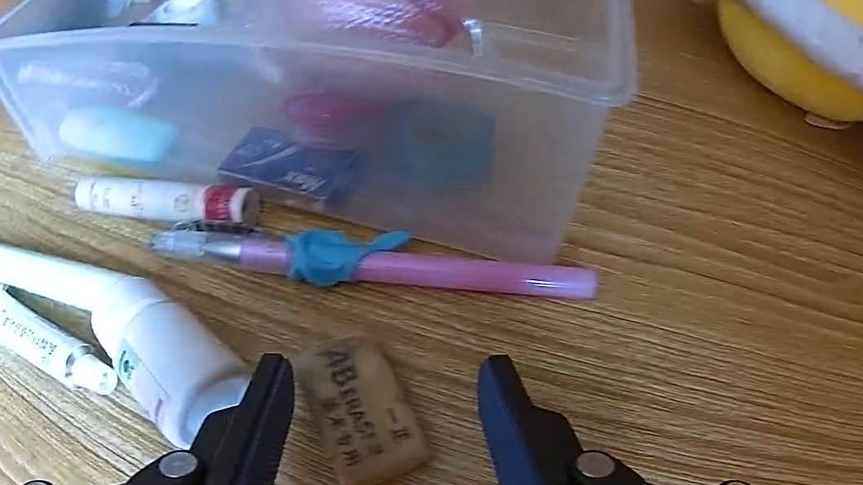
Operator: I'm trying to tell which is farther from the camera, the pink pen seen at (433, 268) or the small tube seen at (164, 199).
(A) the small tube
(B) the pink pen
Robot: A
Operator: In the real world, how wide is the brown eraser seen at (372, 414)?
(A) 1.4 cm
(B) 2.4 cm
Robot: B
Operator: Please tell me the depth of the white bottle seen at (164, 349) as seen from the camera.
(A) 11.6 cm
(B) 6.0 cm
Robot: A
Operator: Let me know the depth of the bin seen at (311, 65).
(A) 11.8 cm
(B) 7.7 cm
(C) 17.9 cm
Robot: A
